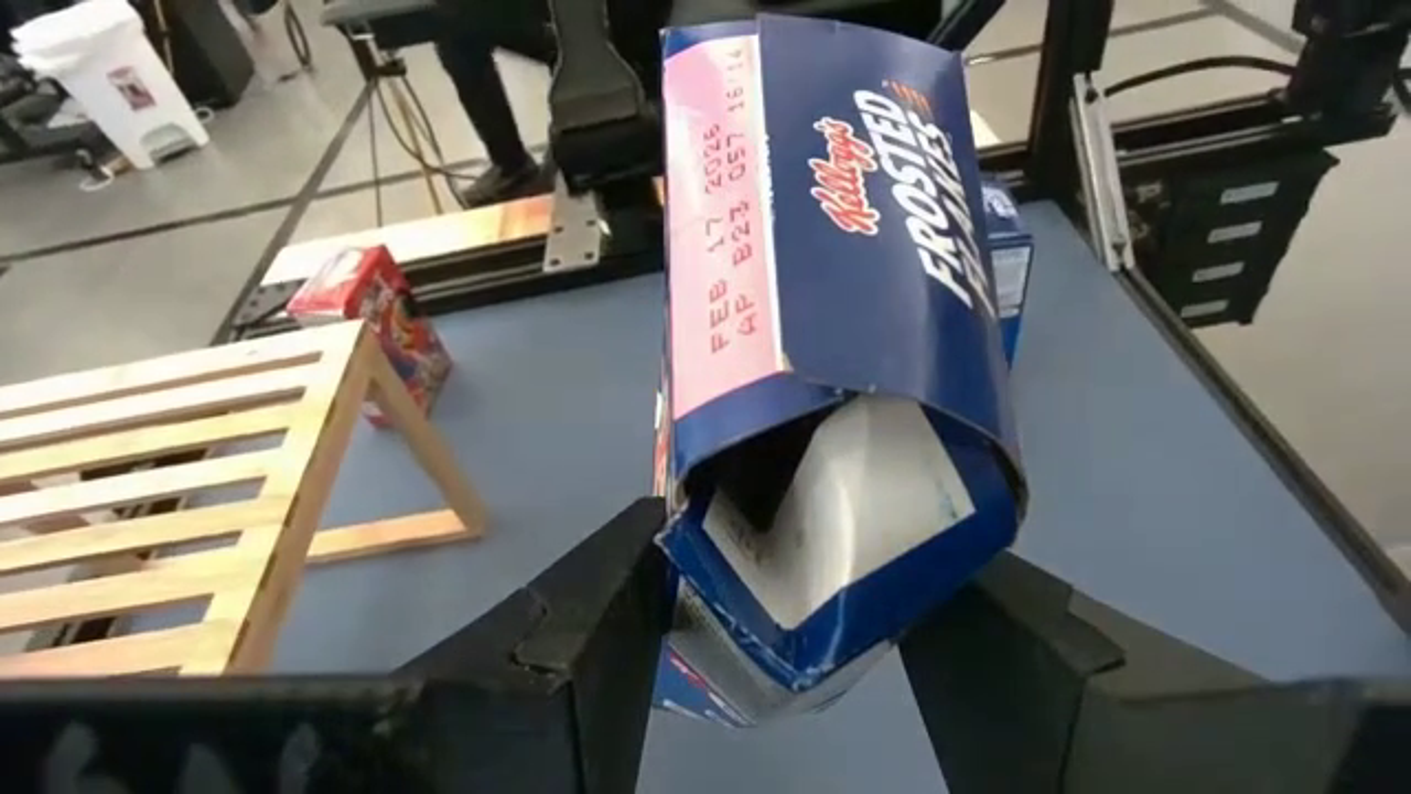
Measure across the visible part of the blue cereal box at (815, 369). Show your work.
Physical span ≈ 3.7 cm
Edges: (665, 371), (1007, 367)
Span in pixels = √((1007 - 665)² + (371 - 367)²) = 342 px
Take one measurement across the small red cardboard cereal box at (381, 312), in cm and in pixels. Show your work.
Physical span ≈ 12.3 cm
Edges: (319, 270), (450, 360)
Span in pixels = √((450 - 319)² + (360 - 270)²) = 159 px
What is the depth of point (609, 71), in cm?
54.2
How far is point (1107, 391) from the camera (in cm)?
45.5
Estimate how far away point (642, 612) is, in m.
0.083
